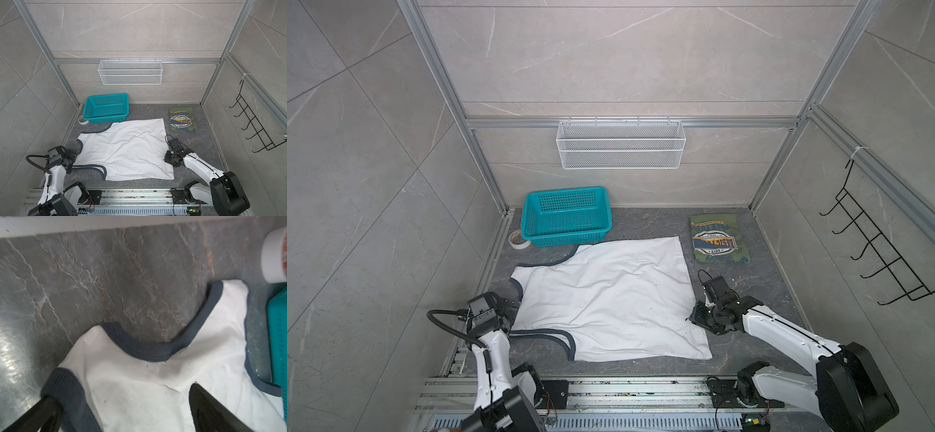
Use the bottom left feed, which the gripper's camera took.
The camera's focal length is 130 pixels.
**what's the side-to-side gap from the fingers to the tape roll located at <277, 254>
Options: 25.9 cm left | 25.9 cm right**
25.9 cm right

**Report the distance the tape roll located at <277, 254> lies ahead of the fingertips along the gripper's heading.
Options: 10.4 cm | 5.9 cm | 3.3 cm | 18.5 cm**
18.5 cm

